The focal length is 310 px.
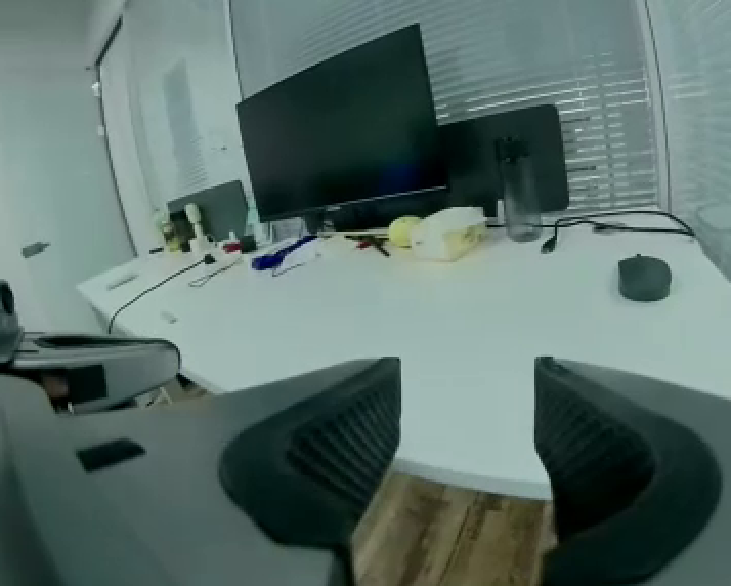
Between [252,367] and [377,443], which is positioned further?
[252,367]

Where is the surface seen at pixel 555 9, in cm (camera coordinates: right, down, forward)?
(37.1, -59.0, 38.7)

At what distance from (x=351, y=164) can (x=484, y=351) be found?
1.759 ft

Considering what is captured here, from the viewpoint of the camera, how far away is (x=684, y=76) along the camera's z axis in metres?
0.261

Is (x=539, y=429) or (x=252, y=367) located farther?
(x=252, y=367)

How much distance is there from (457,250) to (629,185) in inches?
16.94

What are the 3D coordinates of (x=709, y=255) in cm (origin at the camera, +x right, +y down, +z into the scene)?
(57.6, -2.5, 32.4)

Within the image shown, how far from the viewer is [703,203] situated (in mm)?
319

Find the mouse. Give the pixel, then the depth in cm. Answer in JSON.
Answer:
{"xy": [643, 279], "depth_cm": 25.4}

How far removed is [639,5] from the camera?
0.271 m

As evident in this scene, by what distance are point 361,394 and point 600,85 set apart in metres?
0.729

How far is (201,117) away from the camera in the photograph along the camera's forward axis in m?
1.246

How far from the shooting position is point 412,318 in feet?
1.346

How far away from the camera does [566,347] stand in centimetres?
25.9

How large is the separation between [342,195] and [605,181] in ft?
2.025

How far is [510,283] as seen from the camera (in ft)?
1.311

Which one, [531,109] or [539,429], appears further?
[531,109]

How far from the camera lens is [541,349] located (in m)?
0.272
